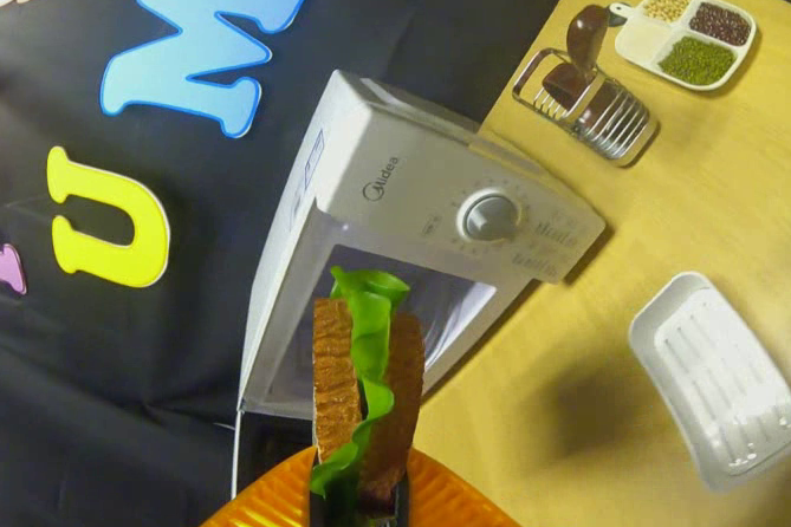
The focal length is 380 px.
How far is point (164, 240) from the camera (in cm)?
62.4
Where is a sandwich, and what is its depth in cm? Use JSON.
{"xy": [368, 479], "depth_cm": 10.6}
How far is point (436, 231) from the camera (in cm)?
25.4
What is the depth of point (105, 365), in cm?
74.4
